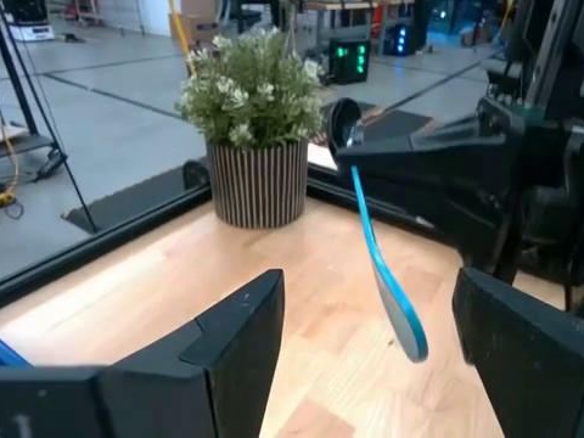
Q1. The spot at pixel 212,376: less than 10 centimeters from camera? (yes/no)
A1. yes

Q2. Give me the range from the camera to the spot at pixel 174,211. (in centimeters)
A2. ~56.8 centimeters

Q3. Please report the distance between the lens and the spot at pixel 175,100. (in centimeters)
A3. ~428.8 centimeters

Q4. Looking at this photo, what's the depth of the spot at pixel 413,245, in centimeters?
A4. ~51.2 centimeters

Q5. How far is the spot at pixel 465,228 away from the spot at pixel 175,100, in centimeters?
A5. ~449.0 centimeters

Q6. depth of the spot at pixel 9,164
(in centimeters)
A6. ~271.8 centimeters

